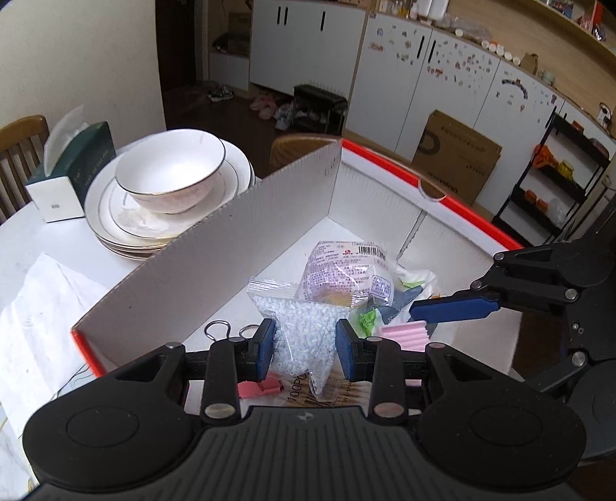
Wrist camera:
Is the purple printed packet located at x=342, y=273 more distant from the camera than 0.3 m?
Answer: no
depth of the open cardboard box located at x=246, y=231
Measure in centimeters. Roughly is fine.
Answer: ~23 cm
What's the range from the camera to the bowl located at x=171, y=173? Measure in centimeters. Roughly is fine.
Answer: ~28 cm
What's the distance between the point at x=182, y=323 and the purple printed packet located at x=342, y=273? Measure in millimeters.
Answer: ~137 mm
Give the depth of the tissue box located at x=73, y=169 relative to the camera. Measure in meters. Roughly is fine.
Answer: ~0.26 m
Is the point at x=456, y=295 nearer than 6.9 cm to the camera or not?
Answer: no
